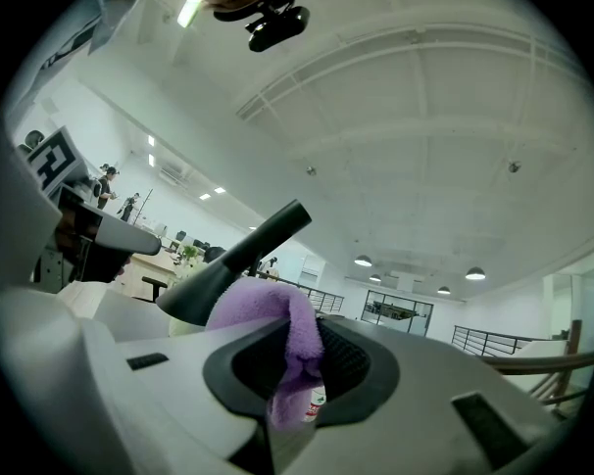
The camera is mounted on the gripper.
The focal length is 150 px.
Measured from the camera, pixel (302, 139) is 8.3 feet away.
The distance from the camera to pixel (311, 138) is 8.0 feet.
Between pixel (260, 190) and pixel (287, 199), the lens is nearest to pixel (260, 190).
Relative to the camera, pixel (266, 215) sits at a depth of 10.4 feet.
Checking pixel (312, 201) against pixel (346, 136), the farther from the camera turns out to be pixel (312, 201).
